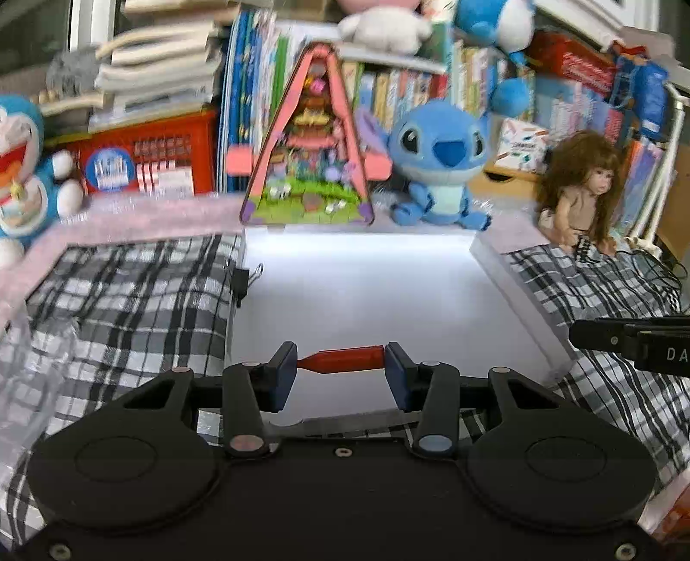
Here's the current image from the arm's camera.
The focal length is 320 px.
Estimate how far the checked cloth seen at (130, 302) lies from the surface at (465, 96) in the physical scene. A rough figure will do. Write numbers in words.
Sixty-two centimetres.

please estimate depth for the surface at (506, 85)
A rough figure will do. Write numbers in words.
Forty-six centimetres.

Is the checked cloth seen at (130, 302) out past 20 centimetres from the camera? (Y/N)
Y.

